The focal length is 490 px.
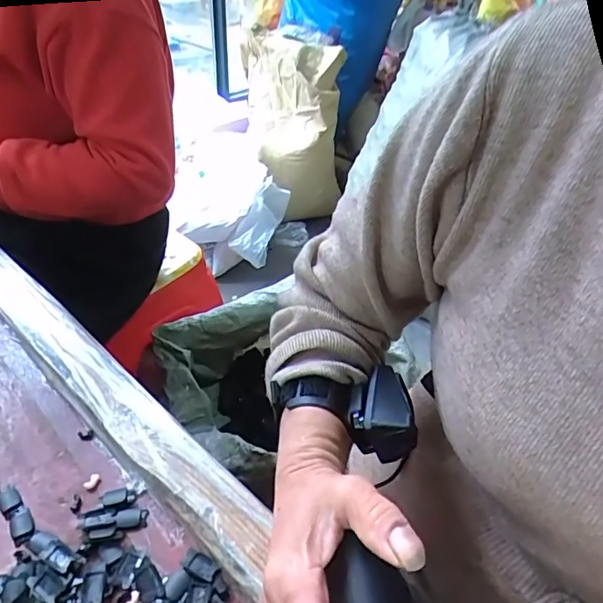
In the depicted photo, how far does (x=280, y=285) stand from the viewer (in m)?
0.824

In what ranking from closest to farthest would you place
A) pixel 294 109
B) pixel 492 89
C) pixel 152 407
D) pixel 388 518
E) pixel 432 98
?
pixel 388 518 < pixel 492 89 < pixel 432 98 < pixel 152 407 < pixel 294 109

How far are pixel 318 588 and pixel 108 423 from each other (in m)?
0.233

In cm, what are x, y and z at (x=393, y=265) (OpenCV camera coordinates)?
(5.9, -2.3, 31.8)

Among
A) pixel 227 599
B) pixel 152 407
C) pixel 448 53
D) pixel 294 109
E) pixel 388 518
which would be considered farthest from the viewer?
pixel 294 109

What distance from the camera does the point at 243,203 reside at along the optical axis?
79.38 inches

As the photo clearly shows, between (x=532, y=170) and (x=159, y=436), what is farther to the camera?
(x=159, y=436)

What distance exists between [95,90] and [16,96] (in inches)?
3.66

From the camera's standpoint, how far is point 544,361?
0.224 m

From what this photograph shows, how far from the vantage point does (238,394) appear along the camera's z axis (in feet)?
2.949

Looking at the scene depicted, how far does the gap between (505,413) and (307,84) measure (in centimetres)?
147.5

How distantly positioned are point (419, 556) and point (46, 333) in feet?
1.258

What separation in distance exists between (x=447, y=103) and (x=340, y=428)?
196 millimetres

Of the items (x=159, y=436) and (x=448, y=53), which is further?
(x=448, y=53)

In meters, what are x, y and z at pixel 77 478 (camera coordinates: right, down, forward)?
(-0.163, 0.129, 0.360)

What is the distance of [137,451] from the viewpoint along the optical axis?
14.31 inches

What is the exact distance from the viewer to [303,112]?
5.216ft

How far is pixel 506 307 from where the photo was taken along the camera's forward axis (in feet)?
0.775

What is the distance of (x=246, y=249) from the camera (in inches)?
58.92

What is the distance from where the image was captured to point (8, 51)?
0.529 meters

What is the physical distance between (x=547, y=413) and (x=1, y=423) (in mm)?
395

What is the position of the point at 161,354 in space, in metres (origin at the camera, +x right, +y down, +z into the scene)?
(-0.220, 0.084, 0.779)

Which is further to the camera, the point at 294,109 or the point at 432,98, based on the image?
the point at 294,109
